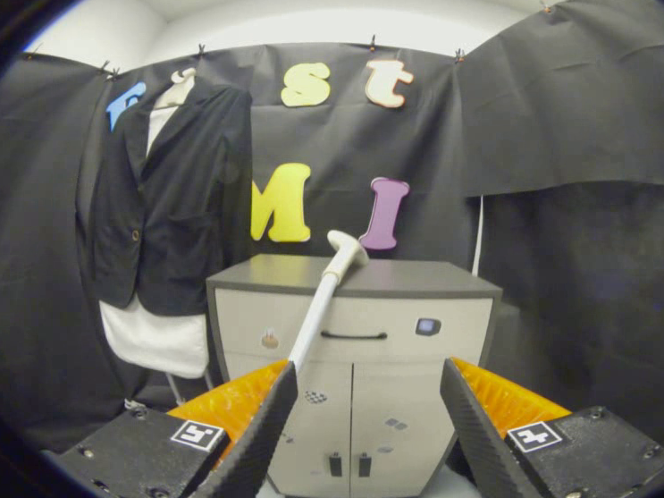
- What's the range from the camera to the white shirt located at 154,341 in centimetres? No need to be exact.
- about 58 centimeters
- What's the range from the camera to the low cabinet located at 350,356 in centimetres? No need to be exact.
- about 51 centimeters
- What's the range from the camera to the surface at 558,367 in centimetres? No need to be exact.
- about 60 centimeters
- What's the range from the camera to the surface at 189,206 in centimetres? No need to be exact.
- about 56 centimeters
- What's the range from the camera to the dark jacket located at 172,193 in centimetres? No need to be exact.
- about 55 centimeters
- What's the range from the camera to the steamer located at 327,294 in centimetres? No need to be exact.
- about 46 centimeters
